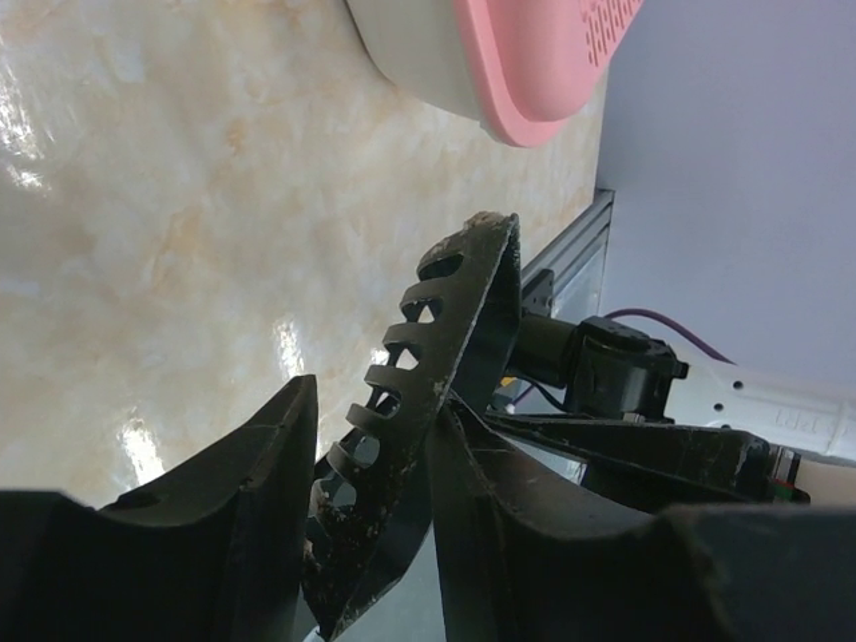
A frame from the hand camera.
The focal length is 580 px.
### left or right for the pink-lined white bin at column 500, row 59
right

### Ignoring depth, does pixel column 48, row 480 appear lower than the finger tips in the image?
yes

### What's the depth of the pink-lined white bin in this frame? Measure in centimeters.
23.9

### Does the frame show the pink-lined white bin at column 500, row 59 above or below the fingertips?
above

